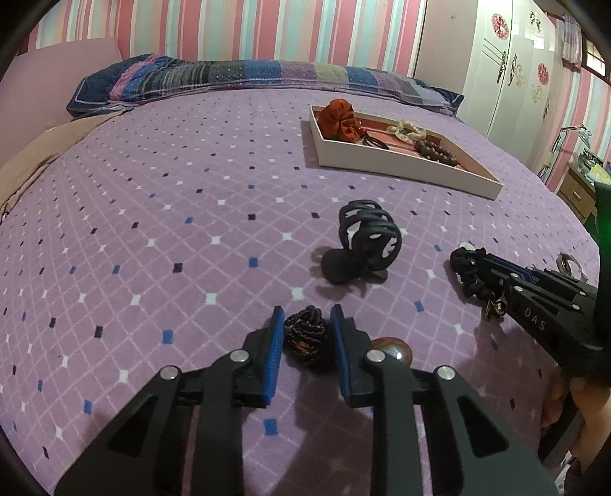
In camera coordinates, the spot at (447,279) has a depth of 0.165 m.
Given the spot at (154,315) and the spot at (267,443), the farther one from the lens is the spot at (154,315).
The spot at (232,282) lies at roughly 0.142 m from the camera.
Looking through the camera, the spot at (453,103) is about 1.058 m away.
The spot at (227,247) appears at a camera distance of 0.163 m.
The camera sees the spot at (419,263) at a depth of 0.175 m.
